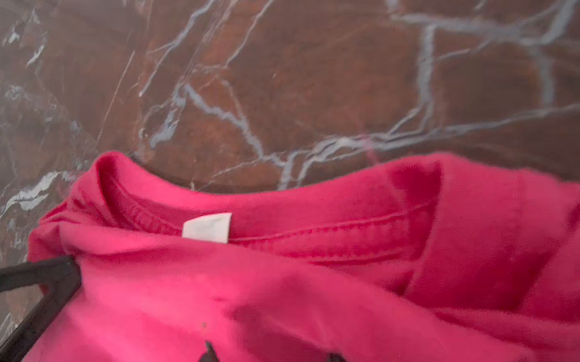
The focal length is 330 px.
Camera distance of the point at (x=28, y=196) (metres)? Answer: approx. 0.239 metres
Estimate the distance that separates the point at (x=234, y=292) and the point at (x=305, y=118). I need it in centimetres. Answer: approx. 6.5 centimetres
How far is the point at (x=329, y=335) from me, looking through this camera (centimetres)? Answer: approx. 8.7 centimetres
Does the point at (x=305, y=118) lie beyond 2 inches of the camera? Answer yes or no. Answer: yes
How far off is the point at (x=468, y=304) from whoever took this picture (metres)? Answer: approx. 0.085 metres
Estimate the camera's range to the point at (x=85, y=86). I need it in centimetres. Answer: approx. 21.2 centimetres
